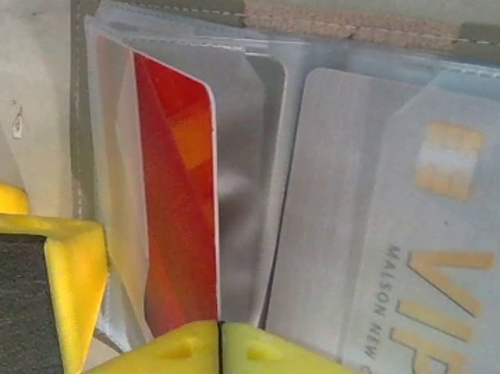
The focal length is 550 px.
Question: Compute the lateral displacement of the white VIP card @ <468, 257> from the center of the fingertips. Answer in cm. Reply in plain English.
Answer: The off-center distance of the white VIP card @ <468, 257> from the gripper centerline is 4.5 cm to the right.

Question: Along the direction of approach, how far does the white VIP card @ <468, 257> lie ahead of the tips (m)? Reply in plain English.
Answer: For the fingertips to be even with the white VIP card @ <468, 257>, the arm must advance 0.012 m.

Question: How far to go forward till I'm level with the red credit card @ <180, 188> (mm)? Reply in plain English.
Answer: Counting only the direction the gripper points, the red credit card @ <180, 188> is ahead of the jaw tips by 28 mm.

